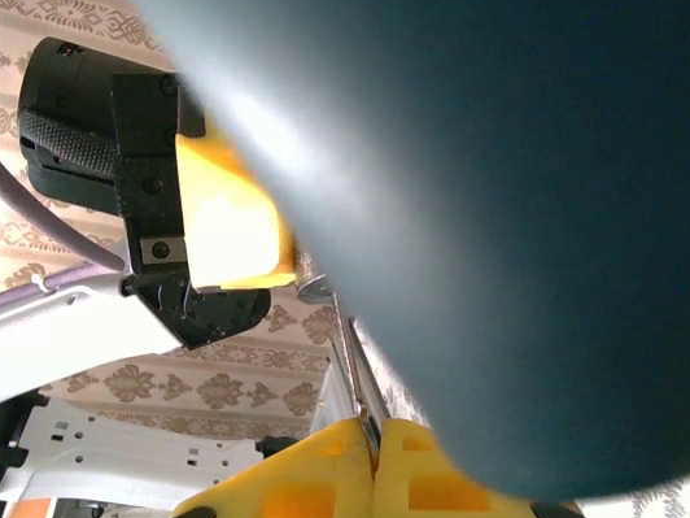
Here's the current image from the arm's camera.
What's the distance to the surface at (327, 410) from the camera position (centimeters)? Roughly 78.3 centimeters from the viewpoint.
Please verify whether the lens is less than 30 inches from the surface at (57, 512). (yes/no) No
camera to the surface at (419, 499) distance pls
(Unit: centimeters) 7.0 centimeters from the camera.
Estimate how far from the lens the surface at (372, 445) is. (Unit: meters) Roughly 0.080 meters from the viewpoint.
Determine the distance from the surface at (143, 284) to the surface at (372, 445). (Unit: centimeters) About 21.9 centimeters, straight-line.
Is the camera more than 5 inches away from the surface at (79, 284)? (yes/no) Yes
